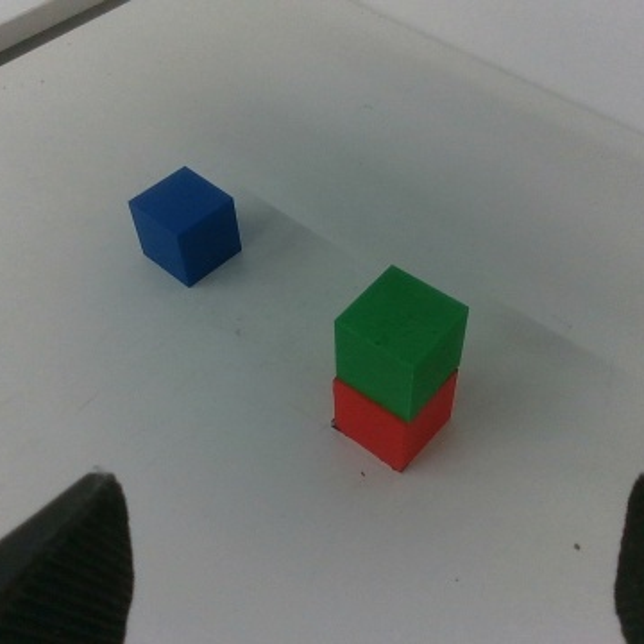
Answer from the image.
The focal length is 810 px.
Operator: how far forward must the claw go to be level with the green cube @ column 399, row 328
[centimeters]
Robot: About 27.4 centimeters
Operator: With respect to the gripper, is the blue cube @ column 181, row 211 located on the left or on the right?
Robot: Left
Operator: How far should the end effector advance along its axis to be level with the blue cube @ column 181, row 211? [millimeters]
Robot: About 427 millimeters
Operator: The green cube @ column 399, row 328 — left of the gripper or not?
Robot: No
